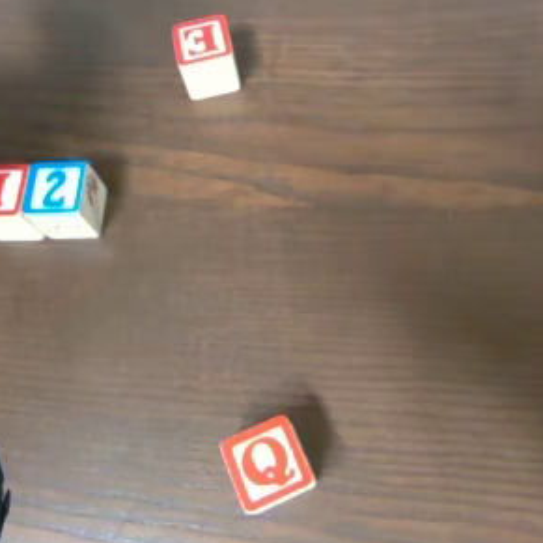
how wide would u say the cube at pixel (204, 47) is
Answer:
3.0 cm
